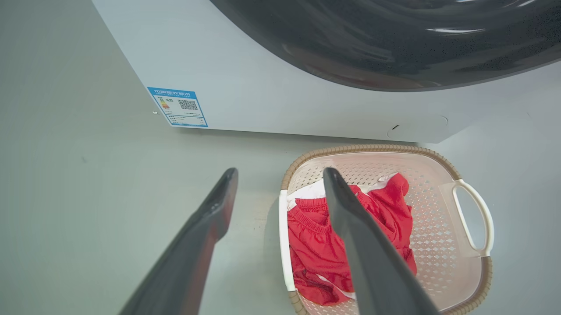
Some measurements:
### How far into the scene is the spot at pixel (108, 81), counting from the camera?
460 mm

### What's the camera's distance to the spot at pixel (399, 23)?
199 mm

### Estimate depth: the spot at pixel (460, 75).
240 mm

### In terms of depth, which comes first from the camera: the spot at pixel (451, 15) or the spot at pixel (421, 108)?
the spot at pixel (451, 15)

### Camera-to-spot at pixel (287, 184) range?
281 mm

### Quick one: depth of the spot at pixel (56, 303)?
302 mm

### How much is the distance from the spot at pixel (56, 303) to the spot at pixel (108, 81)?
435 mm

